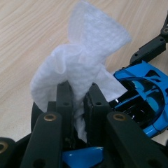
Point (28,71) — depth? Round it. I'd estimate 16 centimeters.
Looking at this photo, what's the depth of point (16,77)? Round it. It's about 15 centimeters away.
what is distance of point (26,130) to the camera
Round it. Roughly 13 centimeters.
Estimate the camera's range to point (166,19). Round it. Point (166,19) sits about 17 centimeters away.
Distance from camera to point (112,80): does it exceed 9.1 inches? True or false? false
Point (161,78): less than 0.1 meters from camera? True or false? false
